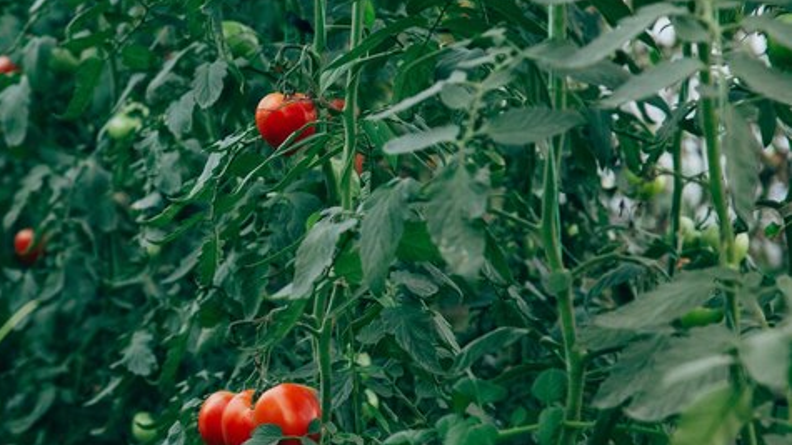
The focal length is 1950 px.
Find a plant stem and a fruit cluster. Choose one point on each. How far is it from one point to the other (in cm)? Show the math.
Plant stem: at (355, 39), depth ≈ 193.9 cm
Fruit cluster: at (267, 410), depth ≈ 191.8 cm
Offset in the image plane ≈ 37.7 cm
Depth offset = 193.9 - 191.8 = 2.1 cm
Distance = sqrt(offset in the image plane^2 + depth offset^2) = sqrt(37.7^2 + 2.1^2) = 37.8 cm
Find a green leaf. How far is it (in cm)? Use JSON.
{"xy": [602, 40], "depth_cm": 146.2}
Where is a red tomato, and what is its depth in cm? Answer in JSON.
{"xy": [289, 414], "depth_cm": 190.7}
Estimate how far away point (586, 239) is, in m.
2.63
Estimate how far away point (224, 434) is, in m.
1.98
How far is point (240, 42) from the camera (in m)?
2.37
